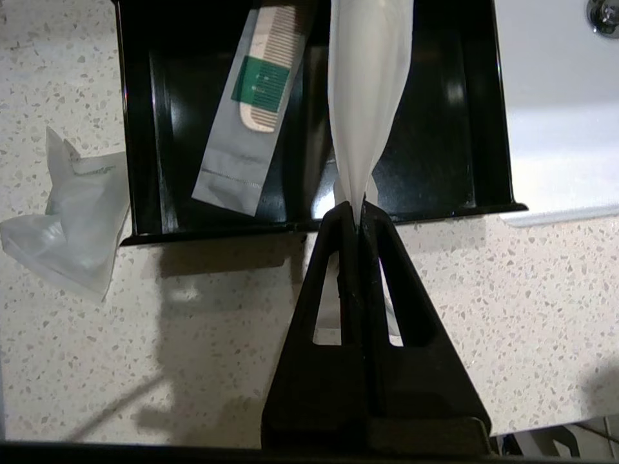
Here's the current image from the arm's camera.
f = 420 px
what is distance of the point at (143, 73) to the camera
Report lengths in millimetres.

241 mm, roughly.

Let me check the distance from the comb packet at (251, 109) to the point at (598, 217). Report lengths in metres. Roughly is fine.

My estimate is 0.24 m.

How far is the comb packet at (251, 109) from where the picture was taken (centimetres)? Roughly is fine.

It's 25 cm away.

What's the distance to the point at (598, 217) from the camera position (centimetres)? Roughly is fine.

I'd estimate 28 cm.

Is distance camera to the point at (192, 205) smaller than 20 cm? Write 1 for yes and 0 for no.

0

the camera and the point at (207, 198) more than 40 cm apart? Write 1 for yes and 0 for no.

0

